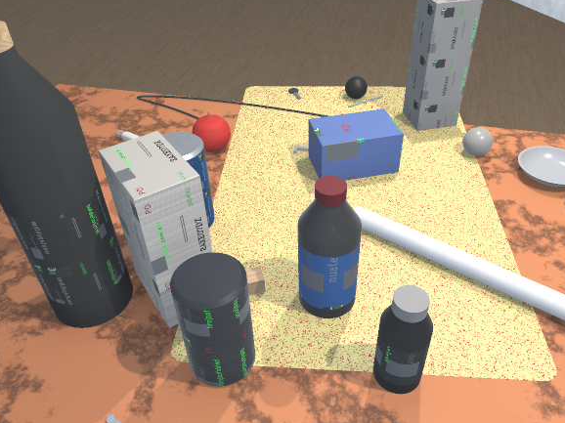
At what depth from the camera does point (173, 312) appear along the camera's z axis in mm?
536

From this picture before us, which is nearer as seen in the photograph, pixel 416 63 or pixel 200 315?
pixel 200 315

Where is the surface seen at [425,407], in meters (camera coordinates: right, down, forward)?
(0.131, 0.180, 0.470)

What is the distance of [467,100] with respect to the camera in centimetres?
238.7

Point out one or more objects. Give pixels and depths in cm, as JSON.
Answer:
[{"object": "box", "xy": [440, 55], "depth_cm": 75.5}, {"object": "block", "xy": [255, 280], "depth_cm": 56.6}, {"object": "bottle", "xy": [45, 181], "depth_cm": 43.1}]

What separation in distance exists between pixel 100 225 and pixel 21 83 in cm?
15.2

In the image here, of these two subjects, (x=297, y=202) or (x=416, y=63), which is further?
(x=416, y=63)

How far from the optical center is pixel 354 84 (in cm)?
89.7

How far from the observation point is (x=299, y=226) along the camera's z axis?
0.500m

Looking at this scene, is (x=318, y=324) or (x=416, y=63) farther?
(x=416, y=63)

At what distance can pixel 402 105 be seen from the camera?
0.900m

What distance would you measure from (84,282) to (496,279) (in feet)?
1.424

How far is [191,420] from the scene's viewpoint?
0.467 meters

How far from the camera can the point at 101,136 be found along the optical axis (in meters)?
0.856

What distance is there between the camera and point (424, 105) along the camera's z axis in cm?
80.6

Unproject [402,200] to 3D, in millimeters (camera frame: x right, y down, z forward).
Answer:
(164, -15, 699)

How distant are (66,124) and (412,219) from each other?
0.435 m

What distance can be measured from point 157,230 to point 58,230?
0.297 feet
